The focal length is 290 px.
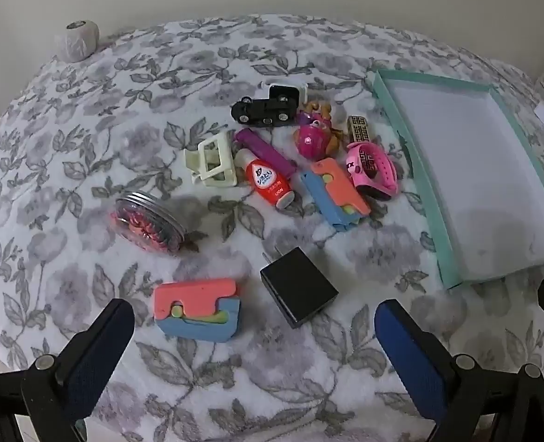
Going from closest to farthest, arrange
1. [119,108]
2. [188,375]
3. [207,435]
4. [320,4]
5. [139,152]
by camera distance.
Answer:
[207,435], [188,375], [139,152], [119,108], [320,4]

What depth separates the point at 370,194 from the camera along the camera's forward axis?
0.859 ft

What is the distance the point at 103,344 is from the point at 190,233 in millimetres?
190

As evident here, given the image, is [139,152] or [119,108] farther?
[119,108]

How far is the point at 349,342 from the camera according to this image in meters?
0.216

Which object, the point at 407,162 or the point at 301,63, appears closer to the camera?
the point at 407,162

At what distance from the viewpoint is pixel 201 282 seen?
22.4 centimetres

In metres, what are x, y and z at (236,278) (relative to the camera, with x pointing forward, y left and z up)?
(0.244, 0.031, -0.050)

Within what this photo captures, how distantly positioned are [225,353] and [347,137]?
10.31 inches

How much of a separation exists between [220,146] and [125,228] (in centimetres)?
12.3

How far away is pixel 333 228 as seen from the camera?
263 millimetres

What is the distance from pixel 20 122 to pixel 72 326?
464mm

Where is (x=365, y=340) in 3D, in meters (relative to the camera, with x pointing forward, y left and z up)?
(0.216, -0.079, -0.099)

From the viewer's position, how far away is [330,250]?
0.254 m

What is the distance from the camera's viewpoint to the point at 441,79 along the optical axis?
339 mm

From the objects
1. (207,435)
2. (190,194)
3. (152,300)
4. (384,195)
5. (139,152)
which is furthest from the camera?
(139,152)

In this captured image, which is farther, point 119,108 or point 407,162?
point 119,108

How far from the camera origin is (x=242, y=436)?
0.170 metres

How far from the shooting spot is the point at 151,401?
0.191m

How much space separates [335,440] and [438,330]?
131 millimetres

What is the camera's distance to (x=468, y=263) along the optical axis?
239 mm

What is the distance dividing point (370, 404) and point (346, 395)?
2.3cm

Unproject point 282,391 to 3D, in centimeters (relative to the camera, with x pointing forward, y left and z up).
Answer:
(19.9, -1.0, -13.6)
